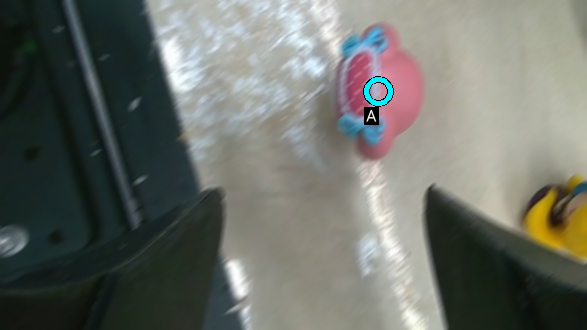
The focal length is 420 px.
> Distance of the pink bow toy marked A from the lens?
0.164 m
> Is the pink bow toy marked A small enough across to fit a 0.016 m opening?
no
